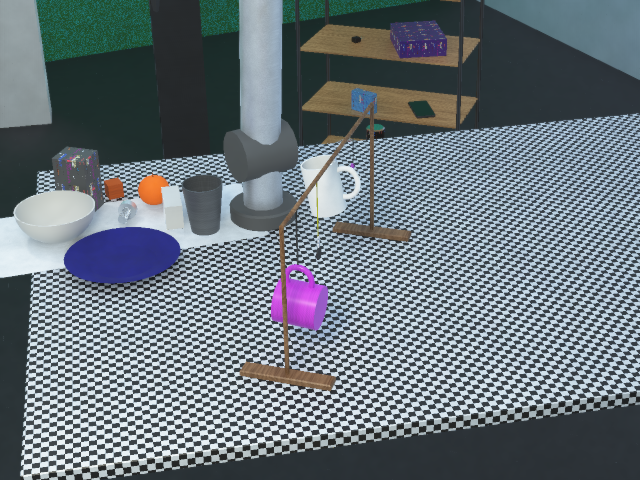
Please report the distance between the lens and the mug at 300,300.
1.89 metres
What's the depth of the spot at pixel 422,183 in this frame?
2.57 metres
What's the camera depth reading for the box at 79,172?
2.41 metres
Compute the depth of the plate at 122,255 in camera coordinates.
2.30 metres
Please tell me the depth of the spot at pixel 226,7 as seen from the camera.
6.12 metres
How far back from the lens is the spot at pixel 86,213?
2.41 metres
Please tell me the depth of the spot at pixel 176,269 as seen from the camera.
2.25 metres
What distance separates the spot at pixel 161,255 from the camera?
2.29 metres
